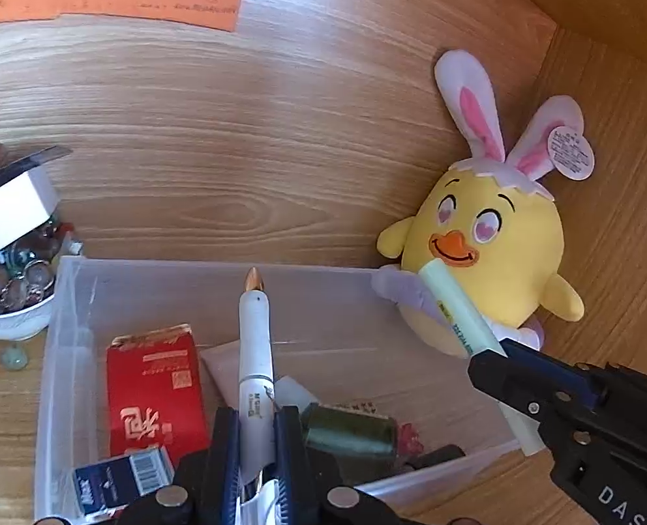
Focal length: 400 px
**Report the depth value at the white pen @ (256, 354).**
Looks like 13.3 cm.

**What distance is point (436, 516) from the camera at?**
It's 22.4 cm away.

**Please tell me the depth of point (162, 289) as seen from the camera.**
23.5 cm from the camera.

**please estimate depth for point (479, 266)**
Approximately 30.6 cm.

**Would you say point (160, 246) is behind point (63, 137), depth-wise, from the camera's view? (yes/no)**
yes

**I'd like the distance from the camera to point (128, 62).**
22.6 cm from the camera.

